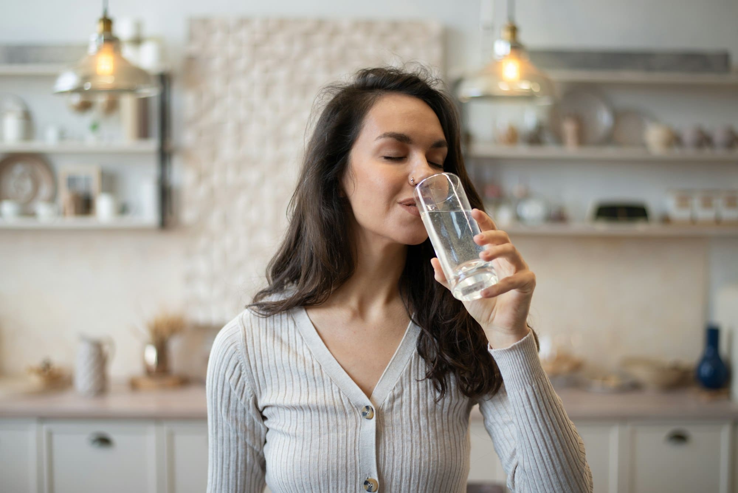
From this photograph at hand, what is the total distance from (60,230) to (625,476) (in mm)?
2906

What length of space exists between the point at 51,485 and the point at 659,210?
10.2ft

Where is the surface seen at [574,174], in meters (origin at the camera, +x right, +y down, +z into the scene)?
(1.05, -0.36, 3.27)

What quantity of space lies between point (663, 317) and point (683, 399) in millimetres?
512

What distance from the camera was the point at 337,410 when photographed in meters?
1.24

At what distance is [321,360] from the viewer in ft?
4.21

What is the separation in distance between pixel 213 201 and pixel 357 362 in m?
2.04

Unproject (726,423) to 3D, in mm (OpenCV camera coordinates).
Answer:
(1533, 757, 2754)

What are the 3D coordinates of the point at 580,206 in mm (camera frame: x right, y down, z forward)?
(1080, -205, 3277)

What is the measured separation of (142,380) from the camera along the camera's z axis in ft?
9.80

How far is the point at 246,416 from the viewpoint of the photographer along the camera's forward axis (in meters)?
1.29

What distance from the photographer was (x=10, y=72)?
3045 millimetres

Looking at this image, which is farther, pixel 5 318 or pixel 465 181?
pixel 5 318

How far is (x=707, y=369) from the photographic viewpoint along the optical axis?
2934mm

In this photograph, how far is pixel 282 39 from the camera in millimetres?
3121

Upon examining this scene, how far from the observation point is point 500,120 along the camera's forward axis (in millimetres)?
3229

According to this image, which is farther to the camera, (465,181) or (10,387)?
(10,387)

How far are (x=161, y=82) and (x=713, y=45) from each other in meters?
2.77

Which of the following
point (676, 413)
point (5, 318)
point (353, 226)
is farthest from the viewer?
point (5, 318)

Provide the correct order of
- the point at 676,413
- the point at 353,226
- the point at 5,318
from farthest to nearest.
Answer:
the point at 5,318
the point at 676,413
the point at 353,226

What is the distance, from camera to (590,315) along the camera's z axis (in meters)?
3.28

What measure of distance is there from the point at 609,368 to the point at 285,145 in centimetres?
199
